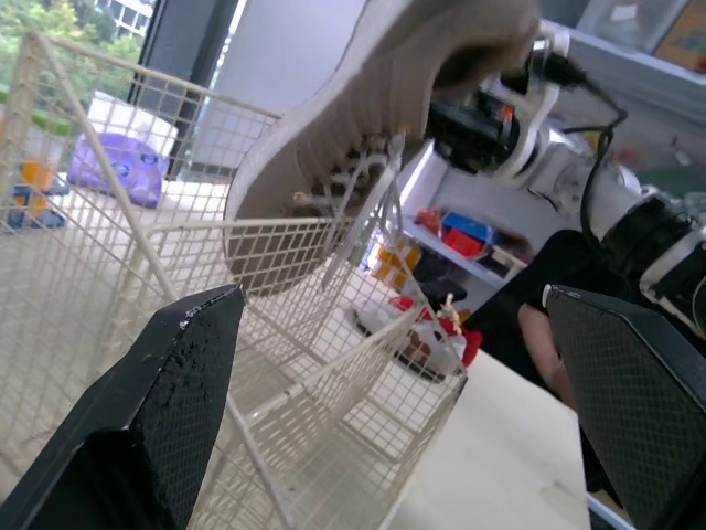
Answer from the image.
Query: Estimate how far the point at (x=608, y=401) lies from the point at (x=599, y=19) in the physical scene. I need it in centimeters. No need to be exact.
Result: Best guess: 148 centimeters.
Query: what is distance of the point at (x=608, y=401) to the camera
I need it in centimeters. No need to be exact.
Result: Estimated at 8 centimeters.
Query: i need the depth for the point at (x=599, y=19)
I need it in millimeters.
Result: About 1199 millimeters.
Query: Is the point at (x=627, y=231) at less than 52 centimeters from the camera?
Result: Yes
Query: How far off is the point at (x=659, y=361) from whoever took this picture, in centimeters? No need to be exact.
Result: Close to 6 centimeters.
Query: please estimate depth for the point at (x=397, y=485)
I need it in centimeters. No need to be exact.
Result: 33 centimeters, roughly.
